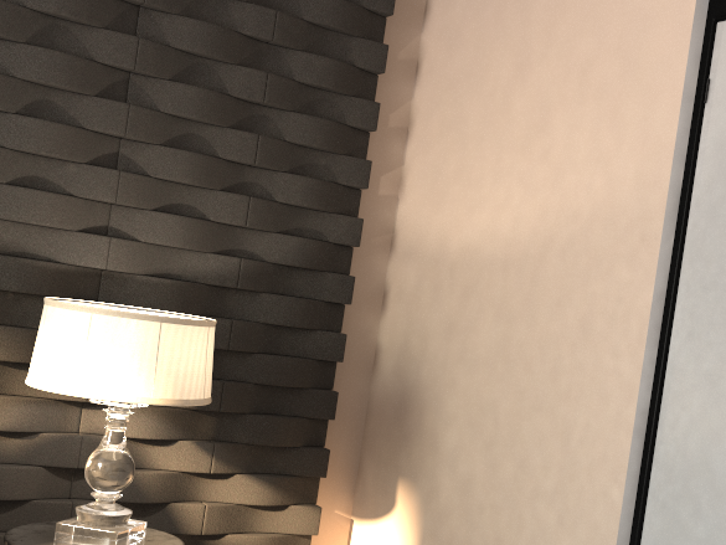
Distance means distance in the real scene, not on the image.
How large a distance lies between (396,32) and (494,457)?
1.61m

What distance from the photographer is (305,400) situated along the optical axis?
12.4 feet

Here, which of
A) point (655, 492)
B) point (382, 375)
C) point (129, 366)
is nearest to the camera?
point (655, 492)

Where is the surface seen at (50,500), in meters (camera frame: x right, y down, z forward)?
(-0.91, 0.68, 3.43)

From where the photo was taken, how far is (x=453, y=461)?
3367mm

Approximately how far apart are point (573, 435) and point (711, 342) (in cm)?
51

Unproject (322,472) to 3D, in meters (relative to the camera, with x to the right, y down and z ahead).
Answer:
(-0.14, 0.68, 3.79)

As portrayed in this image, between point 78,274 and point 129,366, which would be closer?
point 129,366

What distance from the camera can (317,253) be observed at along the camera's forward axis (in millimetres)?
3753

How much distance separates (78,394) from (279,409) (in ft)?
3.20

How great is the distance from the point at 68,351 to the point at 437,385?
1.14 m

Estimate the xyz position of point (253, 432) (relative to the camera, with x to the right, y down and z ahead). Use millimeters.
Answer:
(-351, 526, 3686)

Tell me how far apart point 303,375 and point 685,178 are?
5.24 feet

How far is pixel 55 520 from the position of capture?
3.43 metres

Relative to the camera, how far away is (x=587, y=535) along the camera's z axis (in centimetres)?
272

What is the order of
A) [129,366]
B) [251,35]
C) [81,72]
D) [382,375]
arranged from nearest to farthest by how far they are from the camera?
[129,366], [81,72], [251,35], [382,375]

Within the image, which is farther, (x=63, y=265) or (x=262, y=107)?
(x=262, y=107)

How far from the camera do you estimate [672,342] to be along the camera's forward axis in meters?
2.61

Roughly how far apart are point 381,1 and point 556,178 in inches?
42.8

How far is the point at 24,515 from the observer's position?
3409mm

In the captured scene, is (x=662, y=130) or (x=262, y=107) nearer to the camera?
(x=662, y=130)

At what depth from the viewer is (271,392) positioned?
3.74 metres

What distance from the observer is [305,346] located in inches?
149
